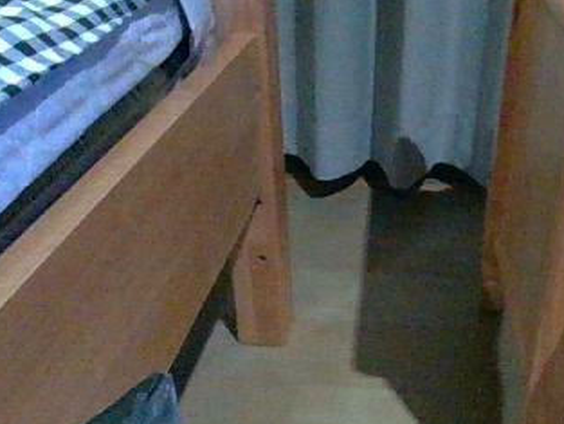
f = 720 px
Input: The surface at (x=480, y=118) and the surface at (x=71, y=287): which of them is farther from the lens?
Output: the surface at (x=480, y=118)
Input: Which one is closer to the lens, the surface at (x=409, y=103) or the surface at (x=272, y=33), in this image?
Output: the surface at (x=272, y=33)
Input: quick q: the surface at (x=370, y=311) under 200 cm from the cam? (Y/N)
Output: Y
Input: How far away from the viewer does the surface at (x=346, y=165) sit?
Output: 114.5 cm
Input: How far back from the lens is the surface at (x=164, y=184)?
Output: 49.0 cm
